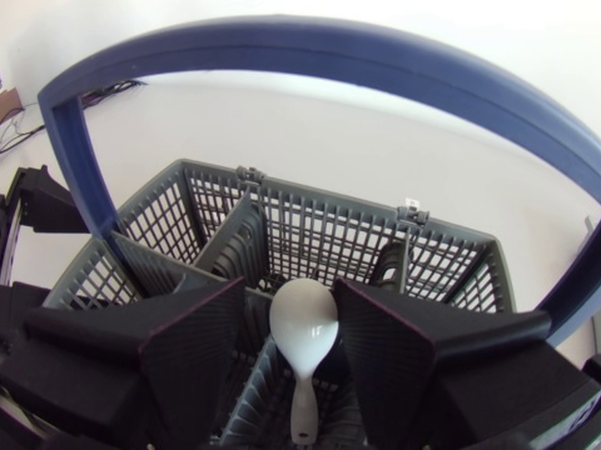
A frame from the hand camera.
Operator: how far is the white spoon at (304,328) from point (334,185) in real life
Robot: 254 millimetres
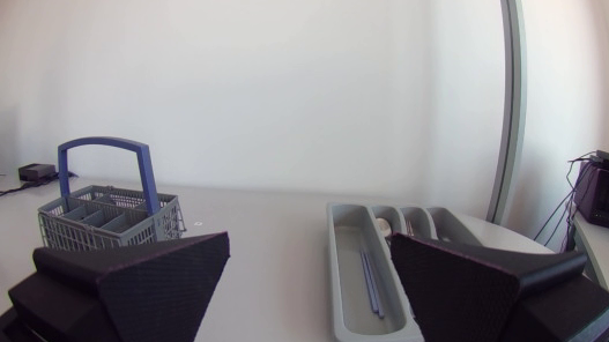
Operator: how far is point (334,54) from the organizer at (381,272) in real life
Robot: 622 millimetres
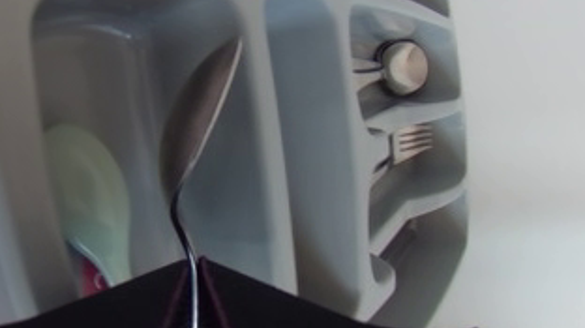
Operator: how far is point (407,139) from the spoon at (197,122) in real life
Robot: 262 millimetres
